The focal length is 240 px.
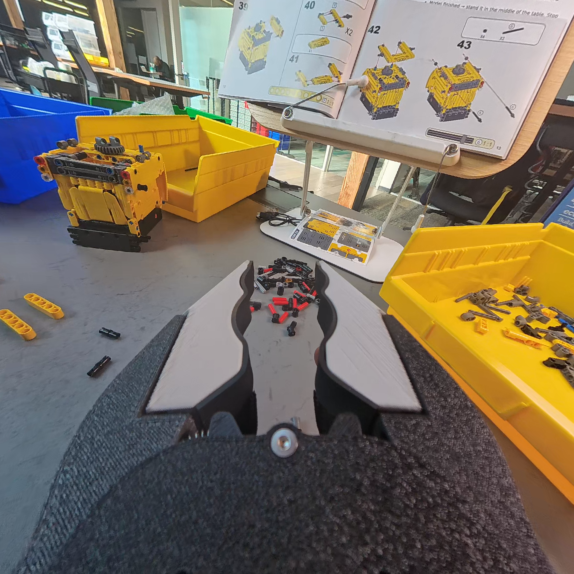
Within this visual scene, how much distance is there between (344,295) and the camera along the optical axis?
0.10 meters

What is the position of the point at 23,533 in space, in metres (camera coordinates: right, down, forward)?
(-0.125, 0.117, 0.114)

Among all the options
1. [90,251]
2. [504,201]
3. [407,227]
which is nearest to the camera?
[90,251]

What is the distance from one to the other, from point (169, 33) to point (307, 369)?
7.37 m

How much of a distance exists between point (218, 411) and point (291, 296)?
0.22m

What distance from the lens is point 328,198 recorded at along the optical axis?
2870mm

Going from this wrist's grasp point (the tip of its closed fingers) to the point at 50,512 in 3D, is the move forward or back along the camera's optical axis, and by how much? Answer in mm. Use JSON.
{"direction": "back", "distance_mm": 108}

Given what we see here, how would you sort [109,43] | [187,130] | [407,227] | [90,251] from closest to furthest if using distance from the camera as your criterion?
1. [90,251]
2. [187,130]
3. [407,227]
4. [109,43]

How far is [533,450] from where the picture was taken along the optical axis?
172 mm

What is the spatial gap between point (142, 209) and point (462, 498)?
361mm

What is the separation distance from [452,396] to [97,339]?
0.24m

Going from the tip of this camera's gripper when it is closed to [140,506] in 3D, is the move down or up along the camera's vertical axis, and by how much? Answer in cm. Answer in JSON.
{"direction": "down", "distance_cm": 5.3}

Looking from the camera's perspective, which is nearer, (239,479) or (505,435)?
(239,479)

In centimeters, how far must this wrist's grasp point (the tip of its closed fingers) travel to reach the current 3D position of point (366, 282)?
21.1

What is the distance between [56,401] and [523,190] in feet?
7.35

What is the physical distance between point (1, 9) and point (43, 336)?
757.5 cm

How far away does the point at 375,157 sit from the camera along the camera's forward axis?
184.0 centimetres

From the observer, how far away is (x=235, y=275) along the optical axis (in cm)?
11.8

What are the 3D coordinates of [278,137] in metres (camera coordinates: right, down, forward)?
(-0.170, -2.880, 4.654)

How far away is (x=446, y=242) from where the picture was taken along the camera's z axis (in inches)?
10.09

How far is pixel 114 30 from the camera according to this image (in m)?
3.83

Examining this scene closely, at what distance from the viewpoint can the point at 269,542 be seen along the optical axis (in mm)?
39

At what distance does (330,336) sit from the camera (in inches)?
3.55

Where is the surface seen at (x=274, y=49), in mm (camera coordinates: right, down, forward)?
(-16, -290, 294)

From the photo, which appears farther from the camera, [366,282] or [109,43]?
[109,43]

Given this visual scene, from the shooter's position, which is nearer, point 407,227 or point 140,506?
point 140,506

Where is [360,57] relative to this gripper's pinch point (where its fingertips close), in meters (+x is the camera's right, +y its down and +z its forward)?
(0.084, -0.248, 0.122)
